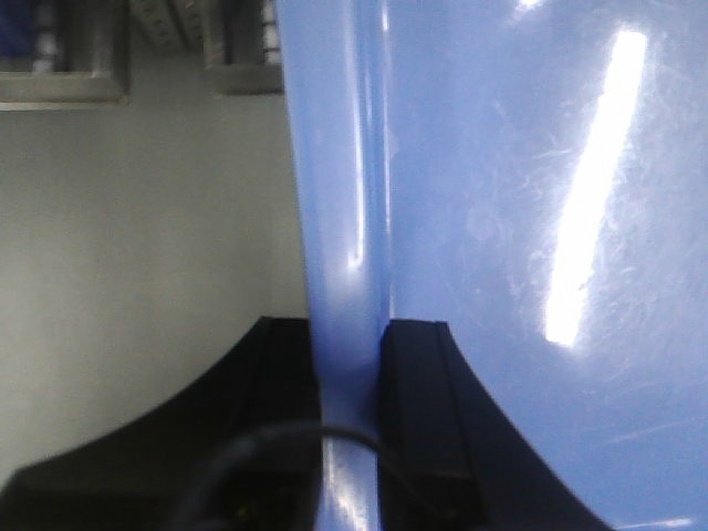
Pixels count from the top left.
The estimated distance from the surface at (357, 75) to the surface at (617, 97) is 0.12 m.
From the viewpoint of this photo, the surface at (357, 75) is 0.09 m away.
The surface at (489, 448) appears at a camera distance of 0.07 m.
Between the surface at (617, 97) and the surface at (420, 446), the one more in the foreground is the surface at (420, 446).
The camera sees the surface at (331, 121) at a depth of 0.09 m.
The surface at (615, 311) sits 0.19 m from the camera.
From the surface at (420, 446) to the surface at (659, 367) it is 0.16 m.
The camera's distance to the surface at (659, 367) comes out to 0.19 m.
